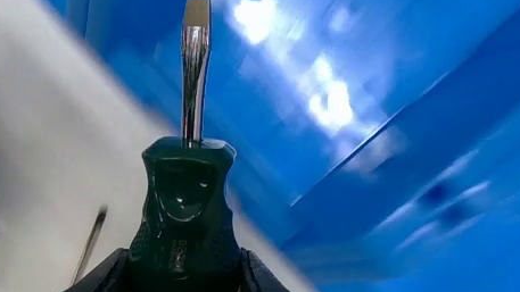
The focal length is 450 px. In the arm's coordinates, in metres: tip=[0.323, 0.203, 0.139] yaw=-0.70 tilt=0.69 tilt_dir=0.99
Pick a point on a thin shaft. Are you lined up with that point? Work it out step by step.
Thin shaft: pixel (196, 24)
Where the gripper would land if lowered straight down: (186, 259)
Offset right in the picture ≈ 0.005 m
Offset up in the picture ≈ 0.071 m
Picture right, in the arm's axes = (cos(yaw), sin(yaw)) = (cos(-0.70), sin(-0.70)) = (0.765, -0.644)
Picture up, in the arm's axes = (-sin(yaw), cos(yaw)) = (0.644, 0.765)
Move = offset right × picture right + offset up × picture up = 0.005 × (0.765, -0.644) + 0.071 × (0.644, 0.765) = (0.050, 0.051) m
Goal = tip + move = (0.323, 0.203) + (0.050, 0.051) = (0.373, 0.254) m
Length of the move = √(0.050² + 0.051²) = 0.071 m
Lined up (within 0.02 m)? 0.071 ≥ 0.02, so no
